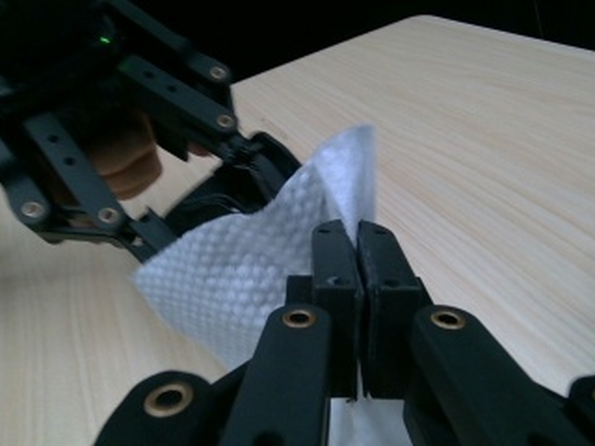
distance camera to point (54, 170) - 5.5 inches
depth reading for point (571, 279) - 8.3 inches
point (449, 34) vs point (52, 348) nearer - point (52, 348)
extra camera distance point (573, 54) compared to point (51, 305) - 4.9 inches
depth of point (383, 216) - 10.9 inches
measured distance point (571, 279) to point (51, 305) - 12.6 inches
